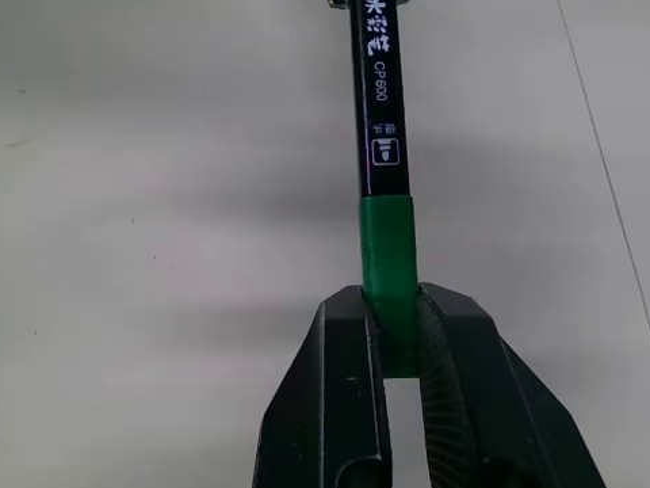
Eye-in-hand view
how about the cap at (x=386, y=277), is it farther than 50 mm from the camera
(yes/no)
yes
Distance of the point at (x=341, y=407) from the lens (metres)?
0.06 m
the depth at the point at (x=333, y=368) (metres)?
0.07 m
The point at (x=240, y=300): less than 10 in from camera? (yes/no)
yes
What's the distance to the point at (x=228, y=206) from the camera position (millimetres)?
190 mm
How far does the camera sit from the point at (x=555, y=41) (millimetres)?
291 mm
